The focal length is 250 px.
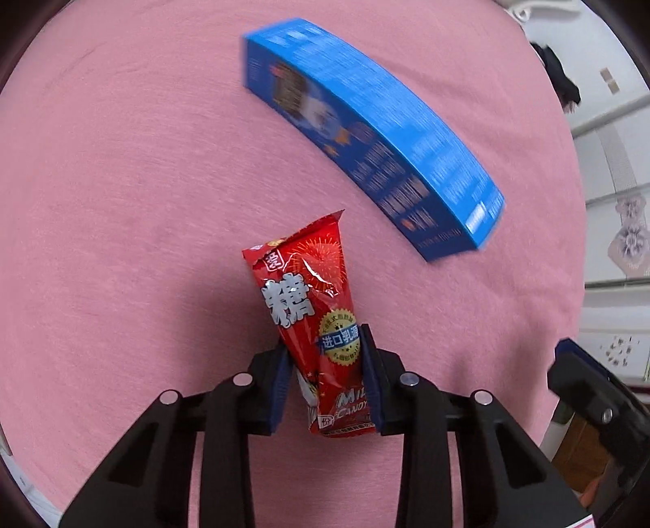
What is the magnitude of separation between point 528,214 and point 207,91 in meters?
0.28

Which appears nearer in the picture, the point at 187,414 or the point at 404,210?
the point at 187,414

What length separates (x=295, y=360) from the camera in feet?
0.32

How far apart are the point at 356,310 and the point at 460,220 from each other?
0.221 feet

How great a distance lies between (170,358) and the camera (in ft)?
0.34

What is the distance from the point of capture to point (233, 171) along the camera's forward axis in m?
0.12

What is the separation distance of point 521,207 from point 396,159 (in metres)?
0.17

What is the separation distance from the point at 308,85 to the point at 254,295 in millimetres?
103

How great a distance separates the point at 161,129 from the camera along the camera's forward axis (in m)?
0.11

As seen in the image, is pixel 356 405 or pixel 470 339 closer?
pixel 356 405

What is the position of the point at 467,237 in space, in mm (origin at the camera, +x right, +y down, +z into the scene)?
(63, -15, 99)

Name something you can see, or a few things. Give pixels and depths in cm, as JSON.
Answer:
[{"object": "red candy wrapper", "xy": [313, 300], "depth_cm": 9.4}, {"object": "long blue box", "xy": [365, 130], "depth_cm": 9.3}, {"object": "pink bedspread", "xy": [121, 182], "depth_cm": 10.0}]

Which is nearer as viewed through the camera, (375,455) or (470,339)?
(375,455)

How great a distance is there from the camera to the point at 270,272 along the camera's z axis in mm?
95

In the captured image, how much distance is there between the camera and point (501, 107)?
0.612ft

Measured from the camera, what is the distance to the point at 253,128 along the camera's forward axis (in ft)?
0.40

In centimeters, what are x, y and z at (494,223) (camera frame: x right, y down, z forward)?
(8.2, -2.4, 10.1)

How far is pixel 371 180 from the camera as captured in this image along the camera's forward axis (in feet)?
0.39
